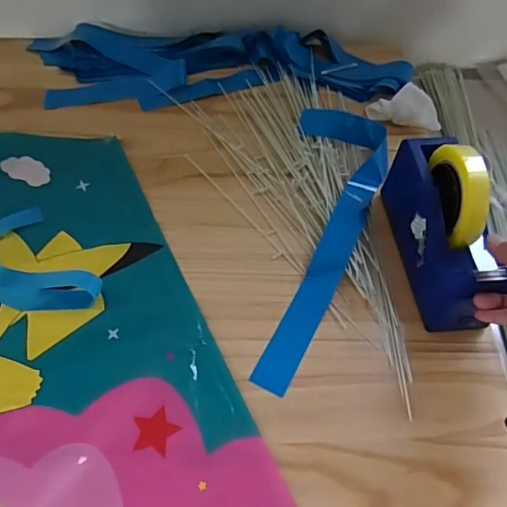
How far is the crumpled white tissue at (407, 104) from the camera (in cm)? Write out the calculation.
Opposite edges: (364, 109), (439, 122)
Real span ≈ 10.6 cm
Span in the image = √((439 − 364)² + (122 − 109)²) = 76 px
Focal length ≈ 490 px
Depth = focal length × real span ÷ span in the image = 490 × 10.6 ÷ 76 = 68.3 cm
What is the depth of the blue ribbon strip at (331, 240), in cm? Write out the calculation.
Opposite edges: (335, 110), (281, 397)
Real span ≈ 34.5 cm
Span in the image = √((335 − 281)² + (397 − 110)²) = 292 px
Depth = focal length × real span ÷ span in the image = 490 × 34.5 ÷ 292 = 57.9 cm
